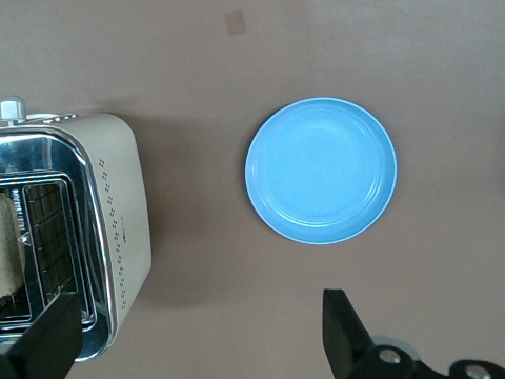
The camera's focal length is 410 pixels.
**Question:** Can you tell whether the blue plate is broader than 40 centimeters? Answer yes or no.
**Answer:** no

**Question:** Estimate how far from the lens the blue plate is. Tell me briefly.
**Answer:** That's 55.0 centimeters.

